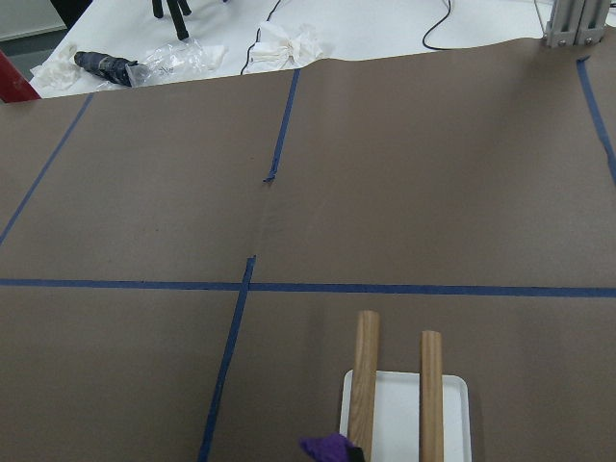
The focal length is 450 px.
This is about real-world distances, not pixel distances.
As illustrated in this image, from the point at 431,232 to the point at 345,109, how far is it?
0.815ft

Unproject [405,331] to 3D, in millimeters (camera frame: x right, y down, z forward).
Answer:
(94, 95, 435)

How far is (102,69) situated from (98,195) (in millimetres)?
505

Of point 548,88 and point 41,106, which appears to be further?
point 41,106

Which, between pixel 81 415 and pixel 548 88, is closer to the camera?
pixel 81 415

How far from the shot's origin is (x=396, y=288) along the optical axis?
464 mm

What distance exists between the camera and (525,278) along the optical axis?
43.7 centimetres

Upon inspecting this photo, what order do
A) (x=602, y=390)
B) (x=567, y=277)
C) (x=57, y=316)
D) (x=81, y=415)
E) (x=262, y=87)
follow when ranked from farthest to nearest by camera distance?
(x=262, y=87) → (x=57, y=316) → (x=81, y=415) → (x=567, y=277) → (x=602, y=390)

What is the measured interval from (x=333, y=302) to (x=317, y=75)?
0.402 m

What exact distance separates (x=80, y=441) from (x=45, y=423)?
0.168 ft

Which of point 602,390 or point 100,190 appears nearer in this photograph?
point 602,390

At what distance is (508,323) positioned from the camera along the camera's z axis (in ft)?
1.364

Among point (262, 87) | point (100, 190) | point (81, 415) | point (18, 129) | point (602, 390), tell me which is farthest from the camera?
point (18, 129)

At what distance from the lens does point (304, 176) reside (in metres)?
0.586

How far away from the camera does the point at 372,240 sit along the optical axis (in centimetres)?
50.5

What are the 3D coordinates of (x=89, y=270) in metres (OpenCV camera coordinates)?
(-0.283, 0.048, 0.578)

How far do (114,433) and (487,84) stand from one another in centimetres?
61.5

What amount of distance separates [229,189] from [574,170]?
16.40 inches

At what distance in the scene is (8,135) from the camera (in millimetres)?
823

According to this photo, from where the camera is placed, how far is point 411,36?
34.91 inches

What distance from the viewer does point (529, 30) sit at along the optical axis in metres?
0.815

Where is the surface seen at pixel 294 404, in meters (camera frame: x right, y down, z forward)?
(-0.014, 0.160, 0.419)

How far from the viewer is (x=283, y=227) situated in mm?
545
